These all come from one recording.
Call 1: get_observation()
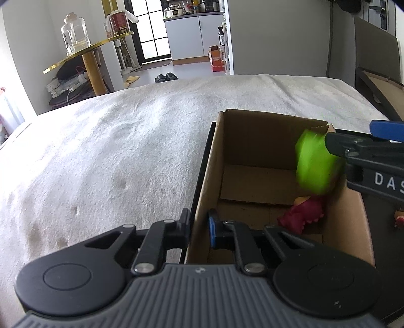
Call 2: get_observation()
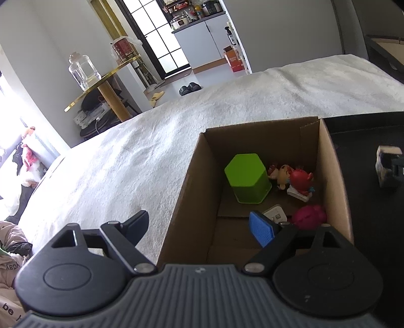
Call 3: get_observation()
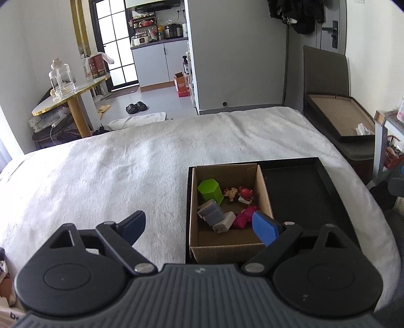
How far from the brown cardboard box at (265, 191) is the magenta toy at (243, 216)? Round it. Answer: From the magenta toy at (243, 216) to the brown cardboard box at (265, 191) it is 7 cm.
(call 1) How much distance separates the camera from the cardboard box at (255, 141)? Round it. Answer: Seen from the camera, the cardboard box at (255, 141) lies at a depth of 23 cm.
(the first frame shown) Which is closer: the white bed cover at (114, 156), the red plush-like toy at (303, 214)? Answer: Of the white bed cover at (114, 156) and the red plush-like toy at (303, 214), the shallower in depth is the red plush-like toy.
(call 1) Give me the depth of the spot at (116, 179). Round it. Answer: The z-distance from the camera to the spot at (116, 179) is 29 cm.
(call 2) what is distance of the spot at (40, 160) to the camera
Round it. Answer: The depth at the spot at (40, 160) is 163 cm.
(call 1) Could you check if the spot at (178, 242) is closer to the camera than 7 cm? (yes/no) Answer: no
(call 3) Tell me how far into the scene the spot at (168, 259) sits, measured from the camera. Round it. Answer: The spot at (168, 259) lies at roughly 34 cm from the camera.
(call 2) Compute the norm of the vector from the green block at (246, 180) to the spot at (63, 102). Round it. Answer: The Euclidean distance from the green block at (246, 180) to the spot at (63, 102) measures 169 cm.
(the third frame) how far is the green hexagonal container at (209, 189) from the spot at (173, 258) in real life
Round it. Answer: The segment joining the spot at (173, 258) and the green hexagonal container at (209, 189) has a length of 16 cm.
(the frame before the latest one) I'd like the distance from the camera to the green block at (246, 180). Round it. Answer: The camera sees the green block at (246, 180) at a depth of 19 cm.
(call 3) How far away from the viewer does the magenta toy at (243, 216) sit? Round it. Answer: From the look of it, the magenta toy at (243, 216) is 36 cm from the camera.
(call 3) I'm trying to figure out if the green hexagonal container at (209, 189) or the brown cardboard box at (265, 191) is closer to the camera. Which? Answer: When the green hexagonal container at (209, 189) and the brown cardboard box at (265, 191) are compared by distance to the camera, the closer is the brown cardboard box.
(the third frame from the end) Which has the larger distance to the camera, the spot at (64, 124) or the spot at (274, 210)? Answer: Of the spot at (64, 124) and the spot at (274, 210), the one with the larger depth is the spot at (64, 124).
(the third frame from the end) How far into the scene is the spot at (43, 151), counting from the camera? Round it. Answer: The z-distance from the camera to the spot at (43, 151) is 42 cm.
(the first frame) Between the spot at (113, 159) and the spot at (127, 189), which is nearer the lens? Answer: Measured from the camera, the closer of the spot at (127, 189) and the spot at (113, 159) is the spot at (127, 189).
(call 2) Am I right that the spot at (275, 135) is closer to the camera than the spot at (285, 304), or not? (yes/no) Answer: no
